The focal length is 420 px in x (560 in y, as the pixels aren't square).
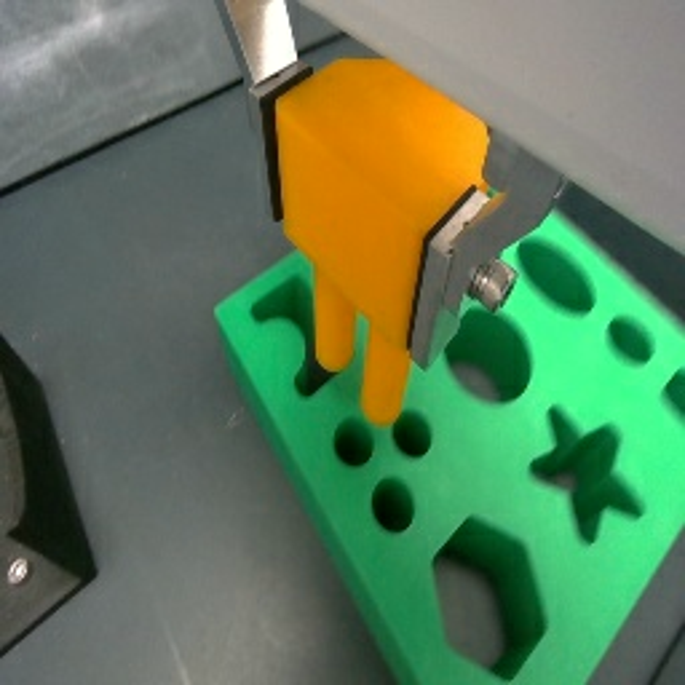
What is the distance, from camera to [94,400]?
28.6 centimetres

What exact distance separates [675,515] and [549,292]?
137 millimetres

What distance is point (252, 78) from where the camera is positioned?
14.2cm

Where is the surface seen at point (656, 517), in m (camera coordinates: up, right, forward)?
(-0.066, 0.162, 0.208)

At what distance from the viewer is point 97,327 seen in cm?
31.1

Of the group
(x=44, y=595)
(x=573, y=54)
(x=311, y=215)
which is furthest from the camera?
(x=44, y=595)

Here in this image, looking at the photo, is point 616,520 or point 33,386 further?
point 33,386

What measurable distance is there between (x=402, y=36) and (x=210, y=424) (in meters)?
0.24

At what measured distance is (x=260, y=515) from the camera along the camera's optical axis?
0.837 ft

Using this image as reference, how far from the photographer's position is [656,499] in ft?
0.70

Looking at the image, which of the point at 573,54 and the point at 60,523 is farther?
the point at 60,523

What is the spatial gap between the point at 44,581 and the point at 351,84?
252 millimetres

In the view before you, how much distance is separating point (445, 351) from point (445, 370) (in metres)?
0.05

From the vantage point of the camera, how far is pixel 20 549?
0.24 meters

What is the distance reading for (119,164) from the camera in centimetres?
39.2

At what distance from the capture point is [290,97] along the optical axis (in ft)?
0.48

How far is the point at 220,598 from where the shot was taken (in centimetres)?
23.5

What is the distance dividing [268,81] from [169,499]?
198 mm

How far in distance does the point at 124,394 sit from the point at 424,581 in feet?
0.71

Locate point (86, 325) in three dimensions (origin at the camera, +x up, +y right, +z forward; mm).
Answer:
(10, -187, 312)

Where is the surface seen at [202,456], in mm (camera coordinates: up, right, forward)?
(-55, -86, 270)

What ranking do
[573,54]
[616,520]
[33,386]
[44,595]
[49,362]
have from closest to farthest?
[573,54], [616,520], [44,595], [33,386], [49,362]
